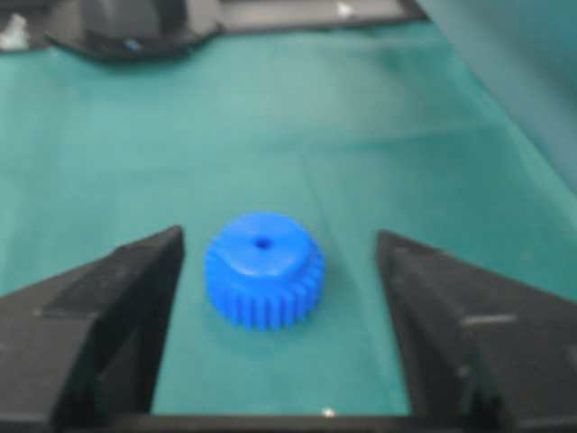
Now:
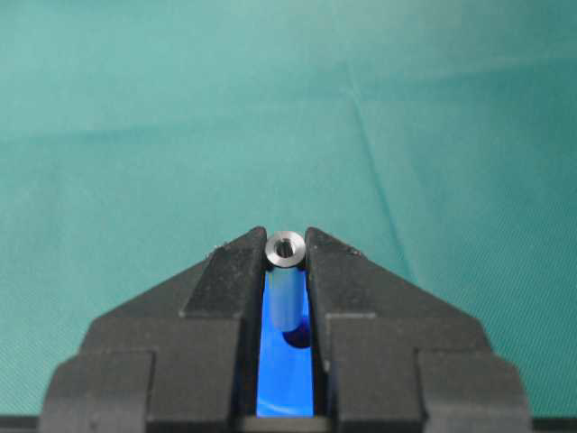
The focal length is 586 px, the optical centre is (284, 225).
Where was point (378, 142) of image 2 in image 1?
[317, 176]
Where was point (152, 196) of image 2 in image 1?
[175, 202]
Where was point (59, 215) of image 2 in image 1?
[116, 212]
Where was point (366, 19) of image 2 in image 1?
[312, 112]
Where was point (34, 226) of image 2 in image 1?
[100, 218]
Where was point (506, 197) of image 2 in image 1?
[395, 203]
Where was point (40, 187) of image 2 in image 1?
[103, 198]
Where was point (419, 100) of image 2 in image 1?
[344, 155]
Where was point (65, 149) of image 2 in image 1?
[119, 179]
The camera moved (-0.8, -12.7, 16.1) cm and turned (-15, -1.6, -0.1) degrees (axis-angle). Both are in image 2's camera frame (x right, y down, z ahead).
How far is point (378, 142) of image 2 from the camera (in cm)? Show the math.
In image 1: (317, 176)
Lens distortion: small
Corrected for the turn = (317, 176) rotated by (15, 1.6, 0.1) degrees = (336, 14)
Parallax in y = 14 - 142 = -128 px
Pixels from centre = 14 - 225 = -211 px
Depth = (focal length × move down - pixels from centre × move ahead) / parallax = (586 × (-12.7) - (-211) × 16.1) / (-128) = (-7442.2 - (-3397.1)) / (-128) = -4045.1 / (-128) = 31.6 cm
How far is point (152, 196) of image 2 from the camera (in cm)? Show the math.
In image 1: (175, 202)
Lens distortion: small
Corrected for the turn = (175, 202) rotated by (15, 1.6, 0.1) degrees = (187, 43)
Parallax in y = 43 - 196 = -153 px
Pixels from centre = 43 - 225 = -182 px
Depth = (focal length × move down - pixels from centre × move ahead) / parallax = (586 × (-12.7) - (-182) × 16.1) / (-153) = (-7442.2 - (-2930.2)) / (-153) = -4512 / (-153) = 29.5 cm
